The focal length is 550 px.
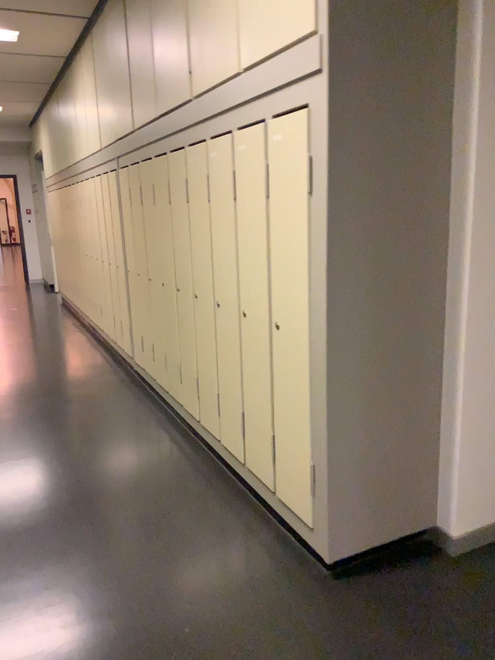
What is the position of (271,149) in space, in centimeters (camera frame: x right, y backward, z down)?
(9, -210, -67)

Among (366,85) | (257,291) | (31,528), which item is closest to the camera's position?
(366,85)

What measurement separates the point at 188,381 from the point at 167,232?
0.94 meters

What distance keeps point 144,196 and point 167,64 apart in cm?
102

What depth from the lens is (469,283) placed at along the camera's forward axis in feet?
6.70

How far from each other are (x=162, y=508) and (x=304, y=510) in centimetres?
79

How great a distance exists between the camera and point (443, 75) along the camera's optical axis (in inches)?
75.4

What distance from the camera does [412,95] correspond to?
1905mm

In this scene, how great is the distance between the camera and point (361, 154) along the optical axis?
1846 millimetres

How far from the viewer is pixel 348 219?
187 centimetres

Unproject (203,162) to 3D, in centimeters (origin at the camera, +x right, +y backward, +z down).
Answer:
(-22, -278, -81)

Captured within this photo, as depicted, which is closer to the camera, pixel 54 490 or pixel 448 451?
pixel 448 451

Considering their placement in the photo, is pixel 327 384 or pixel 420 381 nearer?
pixel 327 384

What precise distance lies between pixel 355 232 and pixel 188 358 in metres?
1.71

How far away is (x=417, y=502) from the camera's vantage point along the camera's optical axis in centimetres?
230

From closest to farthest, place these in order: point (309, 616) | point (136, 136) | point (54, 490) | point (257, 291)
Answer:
1. point (309, 616)
2. point (257, 291)
3. point (54, 490)
4. point (136, 136)

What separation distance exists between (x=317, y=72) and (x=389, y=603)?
1882 millimetres

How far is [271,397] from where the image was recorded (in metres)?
2.34

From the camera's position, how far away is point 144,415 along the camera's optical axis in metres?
3.93

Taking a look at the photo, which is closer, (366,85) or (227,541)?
(366,85)

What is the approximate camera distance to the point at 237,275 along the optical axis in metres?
2.53

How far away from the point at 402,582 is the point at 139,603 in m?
1.00

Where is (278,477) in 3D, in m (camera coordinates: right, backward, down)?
(0.14, -2.38, 0.67)
